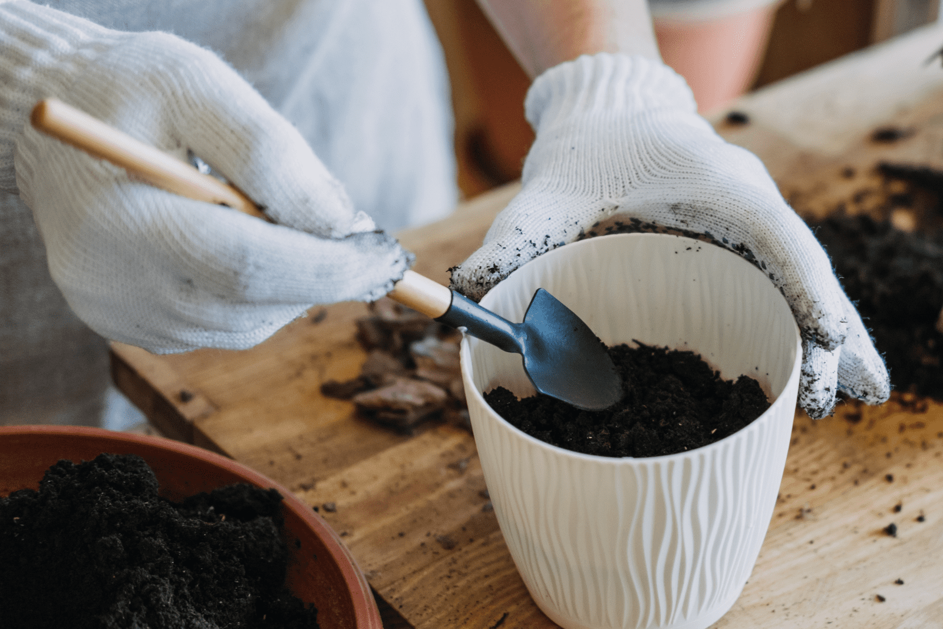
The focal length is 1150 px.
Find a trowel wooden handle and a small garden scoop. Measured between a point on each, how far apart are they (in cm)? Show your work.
Trowel wooden handle: at (191, 182), depth ≈ 35.7 cm
Small garden scoop: at (536, 339), depth ≈ 42.7 cm
Offset in the image plane ≈ 12.2 cm
Depth offset = 42.7 − 35.7 = 7.0 cm
Straight-line distance = √(offset in the image plane² + depth offset²) = √(12.2² + 7.0²) = 14.1 cm
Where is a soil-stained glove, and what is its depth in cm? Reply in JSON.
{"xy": [678, 189], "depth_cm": 46.3}
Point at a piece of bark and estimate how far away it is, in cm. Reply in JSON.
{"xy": [402, 402], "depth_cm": 51.6}
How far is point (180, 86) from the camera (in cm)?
37.6
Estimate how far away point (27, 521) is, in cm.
39.9
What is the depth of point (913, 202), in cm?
64.8
